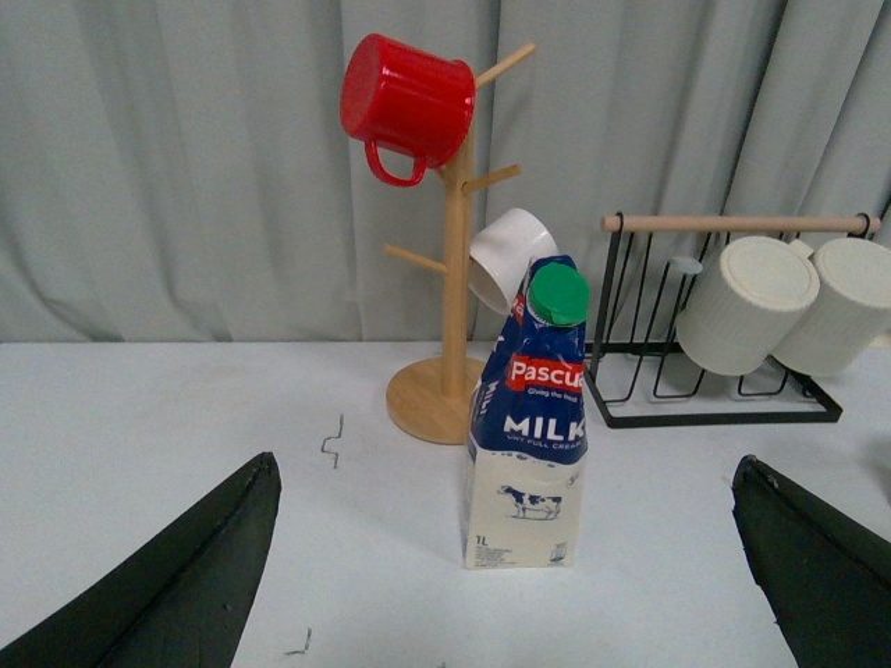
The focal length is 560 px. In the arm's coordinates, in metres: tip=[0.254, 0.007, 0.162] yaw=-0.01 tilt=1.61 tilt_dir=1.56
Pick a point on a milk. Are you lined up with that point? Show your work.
Milk: at (529, 419)
Spot straight below the gripper: below the picture
Offset right in the picture ≈ 0.040 m
Offset up in the picture ≈ 0.161 m
Picture right, in the arm's axes = (cos(yaw), sin(yaw)) = (cos(-0.01), sin(-0.01)) = (1.000, -0.010)
Picture up, in the arm's axes = (-sin(yaw), cos(yaw)) = (0.010, 1.000)
Move = offset right · picture right + offset up · picture up = 0.040 · (1.000, -0.010) + 0.161 · (0.010, 1.000) = (0.042, 0.161) m
Goal = tip + move = (0.254, 0.007) + (0.042, 0.161) = (0.296, 0.168) m
Distance to move = √(0.042² + 0.161²) = 0.166 m
Lined up (within 0.02 m)? 0.166 ≥ 0.02, so no
